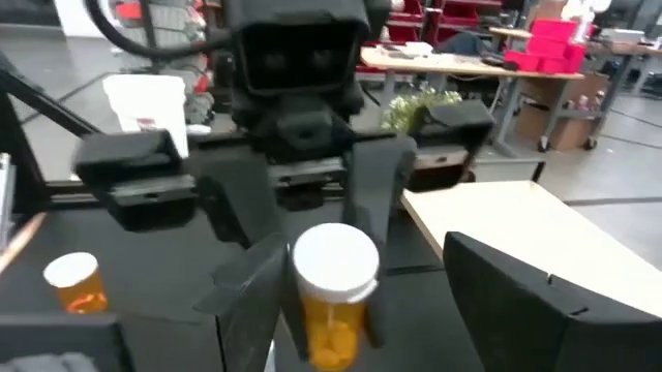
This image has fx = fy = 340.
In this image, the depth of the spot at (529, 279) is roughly 7.0 cm.
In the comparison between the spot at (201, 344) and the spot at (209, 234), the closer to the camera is the spot at (201, 344).
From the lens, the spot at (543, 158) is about 289.3 cm away.
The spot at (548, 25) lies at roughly 236.1 cm from the camera.
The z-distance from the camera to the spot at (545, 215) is 37.6 cm.
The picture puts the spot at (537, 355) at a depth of 6.4 cm.
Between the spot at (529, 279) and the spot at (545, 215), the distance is 36.6 cm.
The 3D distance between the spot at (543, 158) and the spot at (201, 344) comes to 340.4 cm.
